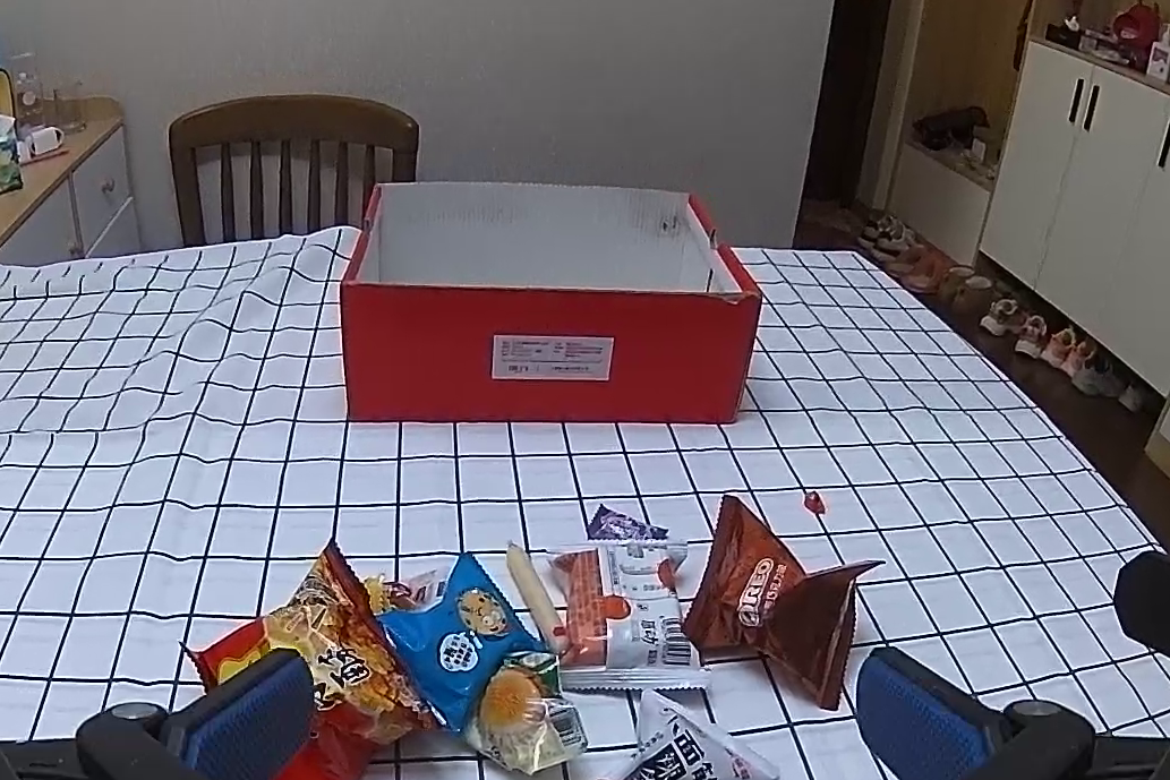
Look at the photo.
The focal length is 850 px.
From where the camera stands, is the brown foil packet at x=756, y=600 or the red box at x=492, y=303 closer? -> The brown foil packet
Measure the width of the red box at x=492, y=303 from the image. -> 0.271m
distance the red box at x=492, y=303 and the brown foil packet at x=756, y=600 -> 0.250m
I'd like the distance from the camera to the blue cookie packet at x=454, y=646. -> 0.371m
